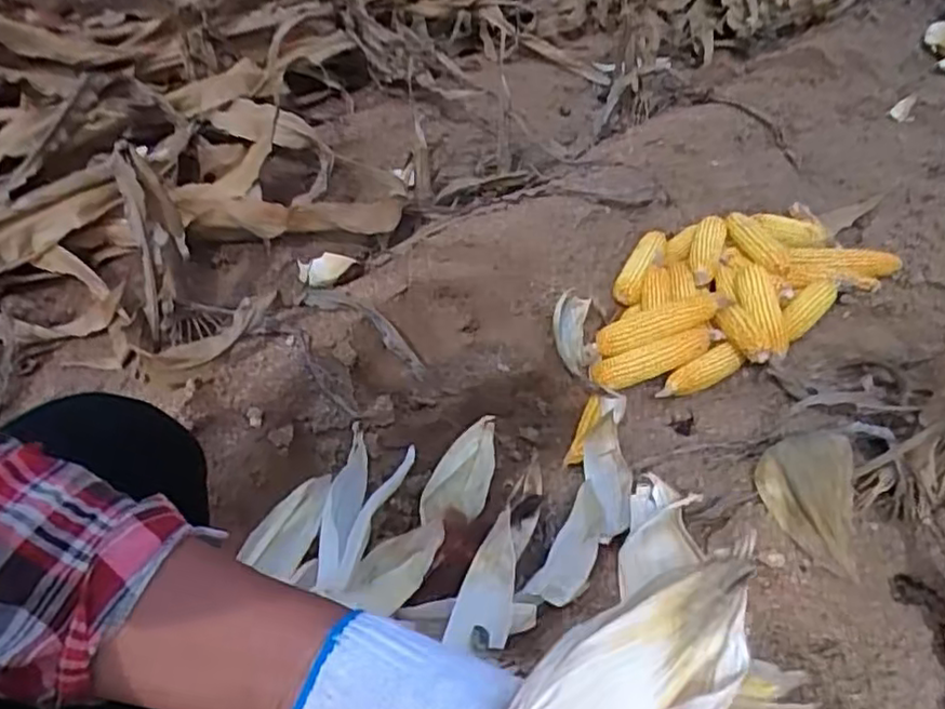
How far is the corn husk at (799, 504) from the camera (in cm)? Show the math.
Edges: (832, 430), (836, 574)
True size ≈ 14.8 cm
Apparent size = √((836 − 832)² + (574 − 430)²) = 144 px
Focal length ≈ 710 px
Distance from the camera = focal length × true size / apparent size = 710 × 14.8 / 144 = 73.0 cm
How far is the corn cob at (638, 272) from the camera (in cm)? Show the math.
Edges: (660, 230), (619, 304)
True size ≈ 14.3 cm
Apparent size = √((660 − 619)² + (304 − 230)²) = 85 px
Distance from the camera = focal length × true size / apparent size = 710 × 14.3 / 85 = 119.4 cm
